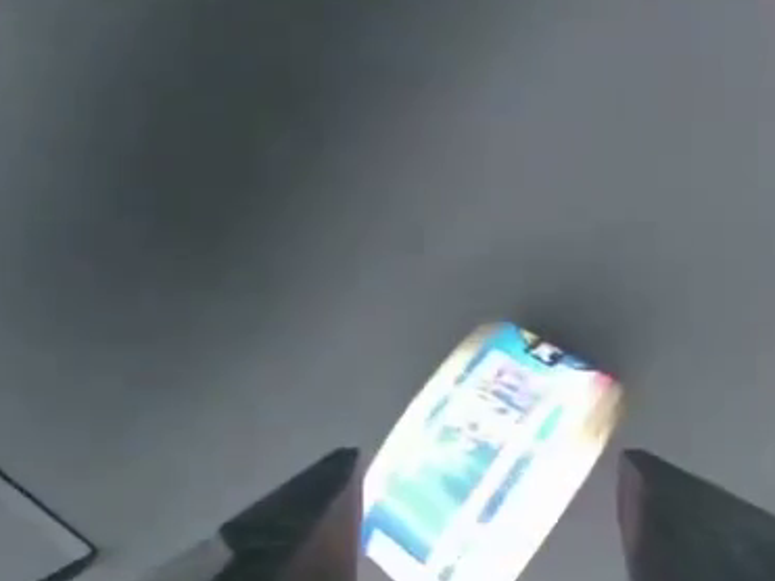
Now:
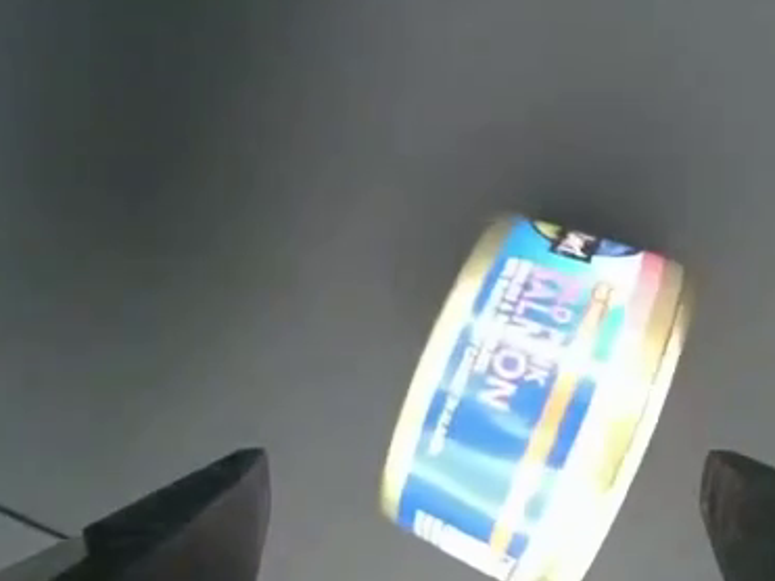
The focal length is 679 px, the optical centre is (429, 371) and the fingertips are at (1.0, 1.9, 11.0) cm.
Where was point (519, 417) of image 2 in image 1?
[472, 470]
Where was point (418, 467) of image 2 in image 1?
[387, 494]
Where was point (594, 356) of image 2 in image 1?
[537, 436]
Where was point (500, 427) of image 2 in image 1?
[455, 474]
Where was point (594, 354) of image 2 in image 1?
[537, 434]
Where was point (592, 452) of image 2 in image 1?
[517, 511]
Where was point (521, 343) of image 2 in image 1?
[485, 414]
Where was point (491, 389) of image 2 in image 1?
[457, 443]
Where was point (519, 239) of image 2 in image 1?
[504, 336]
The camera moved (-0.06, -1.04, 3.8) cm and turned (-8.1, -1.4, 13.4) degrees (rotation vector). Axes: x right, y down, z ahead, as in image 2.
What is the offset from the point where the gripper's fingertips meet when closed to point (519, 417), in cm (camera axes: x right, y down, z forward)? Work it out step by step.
Same point in image 1: (472, 470)
Lens distortion: small
With the camera's turn undone = (472, 470) rotated by (8.1, 1.4, -13.4) degrees = (499, 360)
Shift in y = 360 − 417 = -57 px
Pixels from centre = 360 − 371 = -11 px
Depth = (focal length × move down − pixels from centre × move ahead) ÷ shift = (679 × (-1.04) − (-11) × 3.8) ÷ (-57) = (-706.16 − (-41.8)) ÷ (-57) = -664.36 ÷ (-57) = 11.7 cm
Right of the camera = (x − centre x) × depth ÷ focal length = (519 − 429) × 11.7 ÷ 679 = 1.6 cm
Down from the camera = (y − centre y) × depth ÷ focal length = (417 − 371) × 11.7 ÷ 679 = 0.8 cm
From the fingertips = (right, down, depth) − fingertips = (1.6, 0.8, 11.7) − (1.0, 1.9, 11.0) = (0.6, -1.1, 0.7) cm
Between the fingers? maybe
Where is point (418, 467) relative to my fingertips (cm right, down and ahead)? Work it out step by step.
Same point in image 1: (387, 494)
Lens distortion: small
With the camera's turn undone = (387, 494) rotated by (8.1, 1.4, -13.4) degrees = (422, 402)
Shift in y = 402 − 467 = -65 px
Pixels from centre = 402 − 371 = 31 px
Depth = (focal length × move down − pixels from centre × move ahead) ÷ shift = (679 × (-1.04) − 31 × 3.8) ÷ (-65) = (-706.16 − 117.8) ÷ (-65) = -823.96 ÷ (-65) = 12.7 cm
Right of the camera = (x − centre x) × depth ÷ focal length = (418 − 429) × 12.7 ÷ 679 = -0.2 cm
Down from the camera = (y − centre y) × depth ÷ focal length = (467 − 371) × 12.7 ÷ 679 = 1.8 cm
From the fingertips = (right, down, depth) − fingertips = (-0.2, 1.8, 12.7) − (1.0, 1.9, 11.0) = (-1.2, -0.1, 1.7) cm
Between the fingers? no
